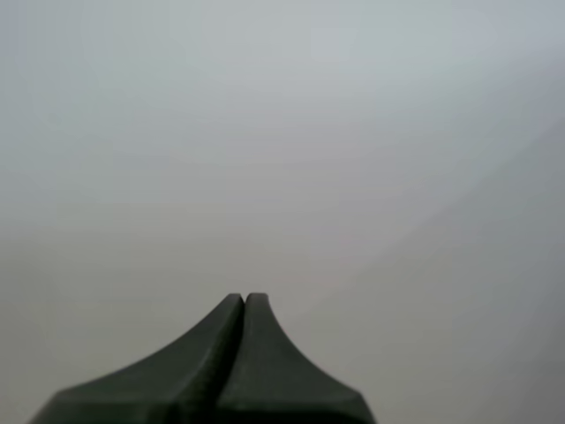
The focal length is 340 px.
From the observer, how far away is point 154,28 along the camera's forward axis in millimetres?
319

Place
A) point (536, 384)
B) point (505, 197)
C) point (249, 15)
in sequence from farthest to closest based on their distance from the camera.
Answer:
point (536, 384)
point (505, 197)
point (249, 15)

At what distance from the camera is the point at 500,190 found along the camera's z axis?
1.149 ft

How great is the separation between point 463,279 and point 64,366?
17.70 inches

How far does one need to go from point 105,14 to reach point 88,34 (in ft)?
0.08

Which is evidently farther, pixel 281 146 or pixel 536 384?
pixel 536 384

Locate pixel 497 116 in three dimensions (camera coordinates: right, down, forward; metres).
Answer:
(0.213, -0.099, 0.338)

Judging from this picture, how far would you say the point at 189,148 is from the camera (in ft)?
1.11

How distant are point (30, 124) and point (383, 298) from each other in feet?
1.31

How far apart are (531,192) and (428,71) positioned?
0.17m

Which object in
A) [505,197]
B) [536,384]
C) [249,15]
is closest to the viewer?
[249,15]

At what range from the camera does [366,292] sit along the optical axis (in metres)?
0.37

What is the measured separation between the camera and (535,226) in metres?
0.36

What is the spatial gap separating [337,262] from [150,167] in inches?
8.42

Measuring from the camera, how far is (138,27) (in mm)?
318

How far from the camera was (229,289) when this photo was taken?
0.36 metres

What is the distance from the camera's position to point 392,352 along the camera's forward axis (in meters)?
0.38

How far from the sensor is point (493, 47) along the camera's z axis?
32.9cm

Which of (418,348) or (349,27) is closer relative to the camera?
(349,27)

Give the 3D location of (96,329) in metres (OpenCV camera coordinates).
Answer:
(-0.205, 0.124, 0.370)

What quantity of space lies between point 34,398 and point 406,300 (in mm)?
429

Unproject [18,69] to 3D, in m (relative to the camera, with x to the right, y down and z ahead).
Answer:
(-0.253, -0.139, 0.322)
